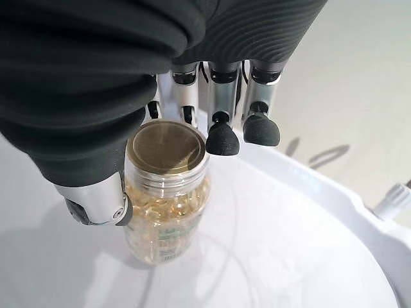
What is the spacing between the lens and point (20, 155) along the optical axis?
0.787 ft

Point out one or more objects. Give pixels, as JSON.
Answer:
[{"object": "bottle", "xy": [167, 192]}]
